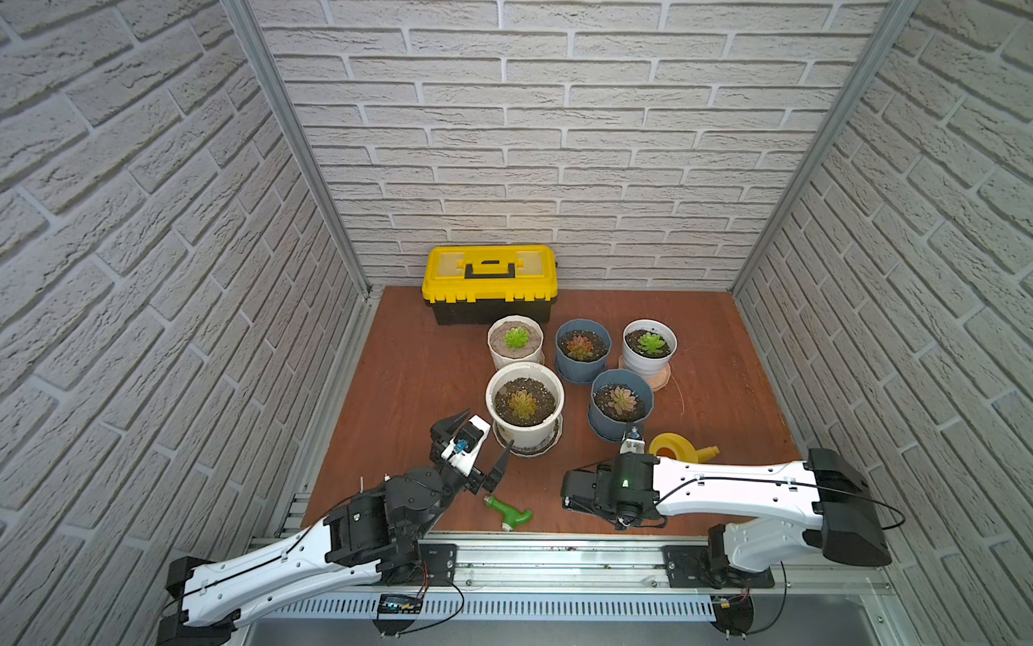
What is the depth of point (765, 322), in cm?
112.7
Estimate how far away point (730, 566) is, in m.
0.63
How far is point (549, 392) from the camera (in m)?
0.89
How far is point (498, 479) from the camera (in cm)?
61.7
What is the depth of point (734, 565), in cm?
62.1
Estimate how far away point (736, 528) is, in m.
0.63
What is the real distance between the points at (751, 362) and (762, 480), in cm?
70.3
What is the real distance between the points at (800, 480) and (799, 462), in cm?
2.2
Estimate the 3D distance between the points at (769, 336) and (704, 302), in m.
0.20
